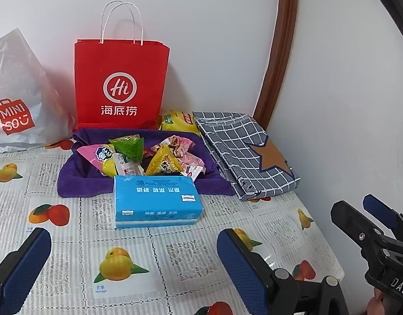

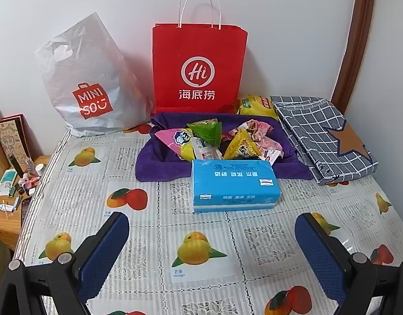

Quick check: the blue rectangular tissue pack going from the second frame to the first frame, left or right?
left
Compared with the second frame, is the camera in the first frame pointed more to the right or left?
right
